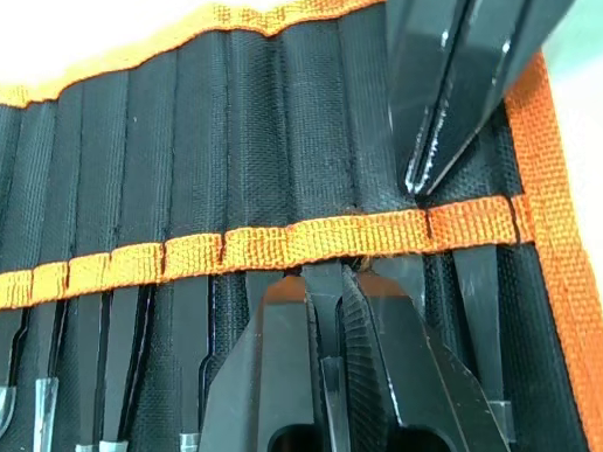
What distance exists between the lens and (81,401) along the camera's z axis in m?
0.113

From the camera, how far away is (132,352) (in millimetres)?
111

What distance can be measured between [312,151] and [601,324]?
7.1 centimetres

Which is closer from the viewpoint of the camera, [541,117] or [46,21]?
[541,117]

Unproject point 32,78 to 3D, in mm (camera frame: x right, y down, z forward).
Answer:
(-92, -50, 153)

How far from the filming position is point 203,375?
0.340 feet

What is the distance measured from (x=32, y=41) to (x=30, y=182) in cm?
5.8

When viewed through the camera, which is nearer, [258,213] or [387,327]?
[387,327]

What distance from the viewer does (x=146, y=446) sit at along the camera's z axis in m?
0.107

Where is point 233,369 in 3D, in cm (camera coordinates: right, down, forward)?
(-1.0, 2.1, 6.6)

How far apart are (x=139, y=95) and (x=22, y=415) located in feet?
0.311

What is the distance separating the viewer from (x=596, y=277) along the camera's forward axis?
9.1cm

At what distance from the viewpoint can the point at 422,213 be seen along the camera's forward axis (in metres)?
0.102

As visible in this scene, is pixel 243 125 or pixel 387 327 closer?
pixel 387 327

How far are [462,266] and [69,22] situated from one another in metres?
0.150

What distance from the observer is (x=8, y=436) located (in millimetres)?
118

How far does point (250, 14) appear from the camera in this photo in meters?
0.130
